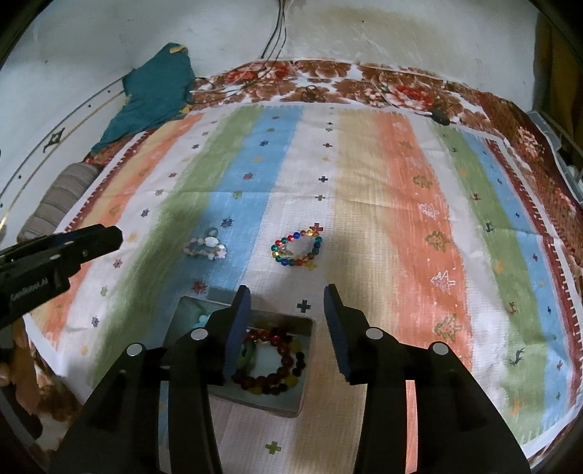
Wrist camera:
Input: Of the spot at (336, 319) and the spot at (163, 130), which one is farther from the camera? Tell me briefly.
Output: The spot at (163, 130), by depth.
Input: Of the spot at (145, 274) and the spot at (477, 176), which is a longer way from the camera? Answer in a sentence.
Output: It would be the spot at (477, 176).
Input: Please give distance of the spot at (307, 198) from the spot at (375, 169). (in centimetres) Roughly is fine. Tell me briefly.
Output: About 15 cm apart.
